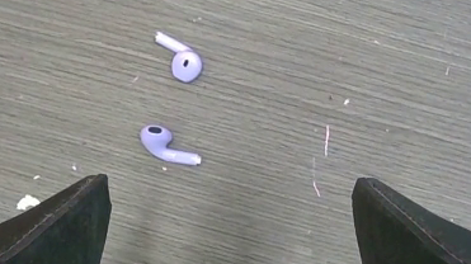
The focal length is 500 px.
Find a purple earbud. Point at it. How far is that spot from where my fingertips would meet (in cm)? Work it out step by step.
Where the fingertips would meet: at (229, 188), depth ≈ 14.9 cm
Purple earbud: at (155, 136), depth ≈ 23.9 cm
Ahead = object depth − fingertip depth = 23.9 − 14.9 = 9.0 cm
Right of the fingertips ≈ -3.7 cm
Down from the fingertips ≈ -1.4 cm
Total distance = √(ahead² + right² + down²) = √(9.0² + (-3.7)² + (-1.4)²) = 9.8 cm
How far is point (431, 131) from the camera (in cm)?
26.8
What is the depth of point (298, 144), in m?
0.260
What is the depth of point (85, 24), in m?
0.270
